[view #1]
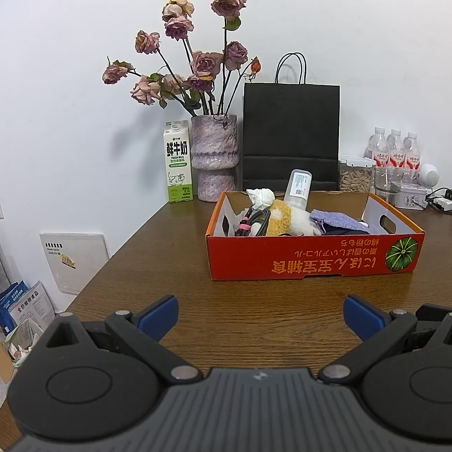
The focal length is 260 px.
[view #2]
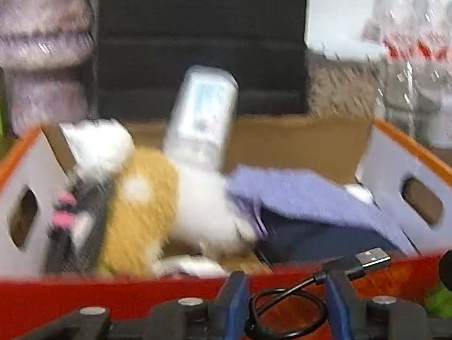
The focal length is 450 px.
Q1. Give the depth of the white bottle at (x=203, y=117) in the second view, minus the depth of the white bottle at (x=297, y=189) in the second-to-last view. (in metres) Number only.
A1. -0.143

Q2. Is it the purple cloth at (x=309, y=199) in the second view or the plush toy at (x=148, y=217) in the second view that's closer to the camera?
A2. plush toy

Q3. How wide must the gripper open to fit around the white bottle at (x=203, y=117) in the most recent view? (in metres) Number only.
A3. 0.047

